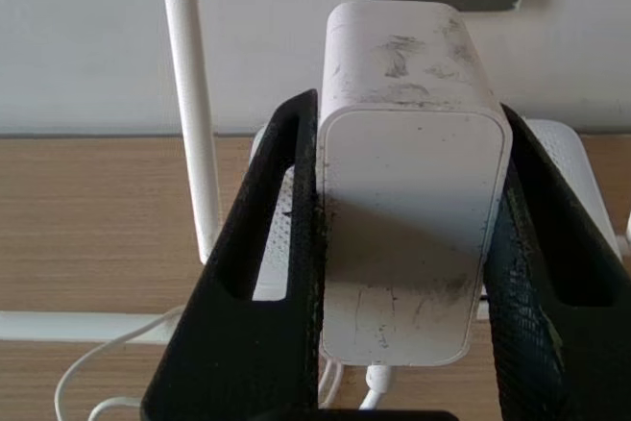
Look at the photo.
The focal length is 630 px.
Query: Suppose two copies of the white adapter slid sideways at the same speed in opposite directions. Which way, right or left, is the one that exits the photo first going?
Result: Right.
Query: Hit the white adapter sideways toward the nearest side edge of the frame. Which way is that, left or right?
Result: Right.
